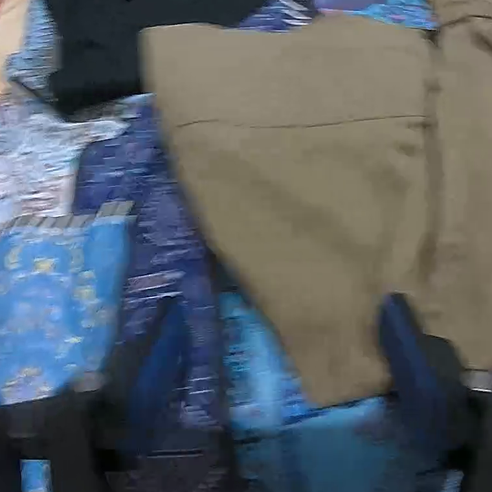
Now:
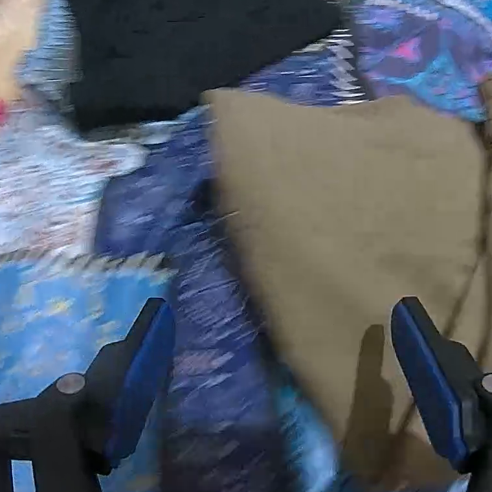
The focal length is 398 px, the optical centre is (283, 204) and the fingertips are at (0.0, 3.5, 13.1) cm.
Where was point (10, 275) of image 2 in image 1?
[1, 245]
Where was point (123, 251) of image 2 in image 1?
[98, 205]
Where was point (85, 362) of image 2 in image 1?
[66, 313]
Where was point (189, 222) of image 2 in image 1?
[157, 169]
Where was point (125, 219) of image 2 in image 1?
[100, 177]
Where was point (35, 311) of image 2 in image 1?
[21, 271]
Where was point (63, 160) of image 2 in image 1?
[51, 142]
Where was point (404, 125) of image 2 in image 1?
[344, 34]
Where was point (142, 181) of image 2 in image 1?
[115, 142]
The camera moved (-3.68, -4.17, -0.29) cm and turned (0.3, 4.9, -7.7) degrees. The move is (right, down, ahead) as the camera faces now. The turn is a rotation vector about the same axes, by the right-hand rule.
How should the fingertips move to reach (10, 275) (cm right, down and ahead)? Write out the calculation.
Match in image 1: (1, 245)
Lens distortion: too large to triangulate
Estimated depth ≈ 20.0 cm
Right of the camera ≈ -16.8 cm
Down from the camera ≈ 4.4 cm
Offset = (right, down, depth) - fingertips = (-16.8, 4.4, 20.0) - (0.0, 3.5, 13.1) = (-16.8, 0.9, 6.9) cm
If I closed now, would that point be between the fingertips? no
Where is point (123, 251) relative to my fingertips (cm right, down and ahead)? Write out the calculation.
Match in image 1: (98, 205)
Lens distortion: too large to triangulate
Estimated depth ≈ 21.4 cm
Right of the camera ≈ -9.2 cm
Down from the camera ≈ 2.7 cm
Offset = (right, down, depth) - fingertips = (-9.2, 2.7, 21.4) - (0.0, 3.5, 13.1) = (-9.2, -0.8, 8.3) cm
If I closed now, would that point be between the fingertips? no
